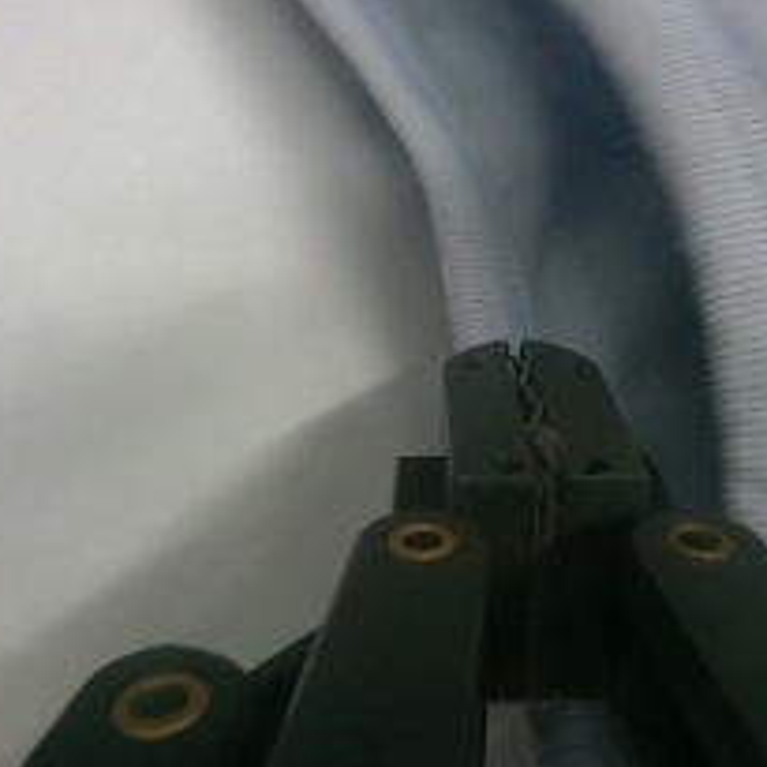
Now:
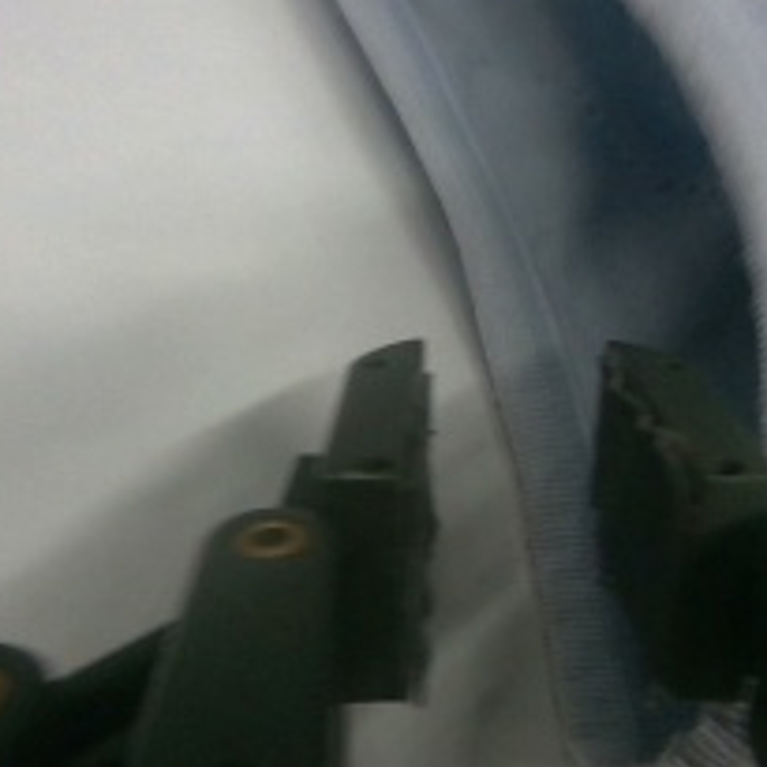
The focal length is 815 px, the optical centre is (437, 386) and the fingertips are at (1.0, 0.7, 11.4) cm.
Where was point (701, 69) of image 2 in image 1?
[627, 54]
